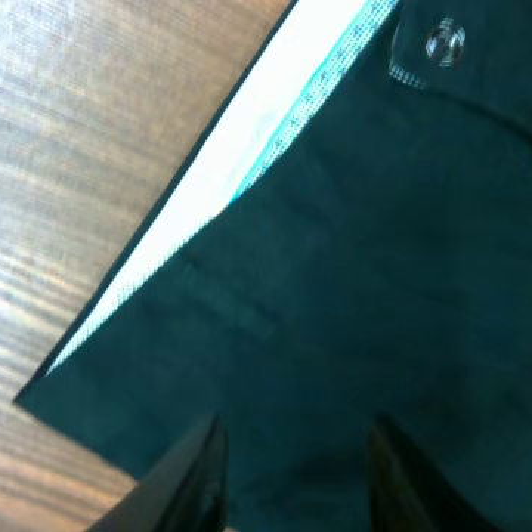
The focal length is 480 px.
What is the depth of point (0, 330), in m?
0.186
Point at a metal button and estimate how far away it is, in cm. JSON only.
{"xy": [445, 37], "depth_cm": 18.1}
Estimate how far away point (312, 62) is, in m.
0.178
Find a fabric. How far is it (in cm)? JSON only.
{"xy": [482, 272], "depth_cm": 21.3}
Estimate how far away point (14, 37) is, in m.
0.159
